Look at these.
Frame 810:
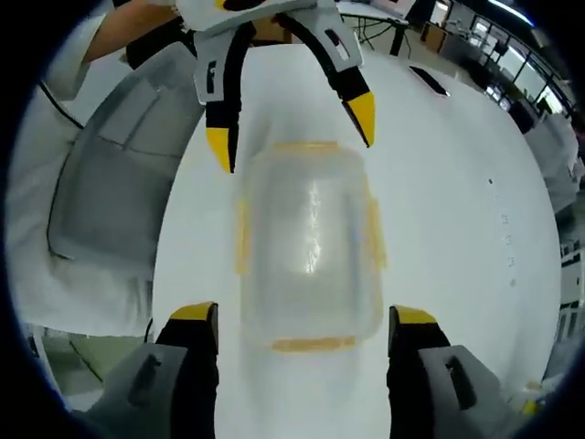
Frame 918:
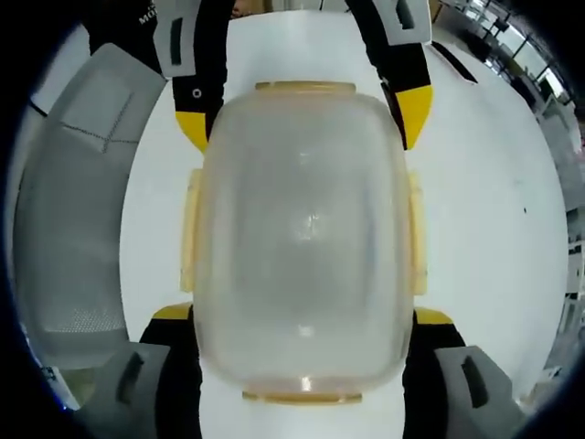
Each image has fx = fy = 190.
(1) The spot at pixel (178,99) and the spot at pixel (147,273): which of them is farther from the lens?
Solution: spot at pixel (147,273)
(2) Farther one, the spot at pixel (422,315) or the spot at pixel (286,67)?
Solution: spot at pixel (286,67)
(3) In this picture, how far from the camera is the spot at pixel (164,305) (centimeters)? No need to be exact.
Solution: 14
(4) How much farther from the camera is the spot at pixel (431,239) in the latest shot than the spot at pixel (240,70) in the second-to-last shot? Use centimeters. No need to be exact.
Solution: 3
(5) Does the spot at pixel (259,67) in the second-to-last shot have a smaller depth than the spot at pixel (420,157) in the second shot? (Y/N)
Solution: N.
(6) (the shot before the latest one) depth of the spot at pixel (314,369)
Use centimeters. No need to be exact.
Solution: 17
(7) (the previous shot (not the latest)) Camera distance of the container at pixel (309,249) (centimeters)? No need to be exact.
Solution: 22
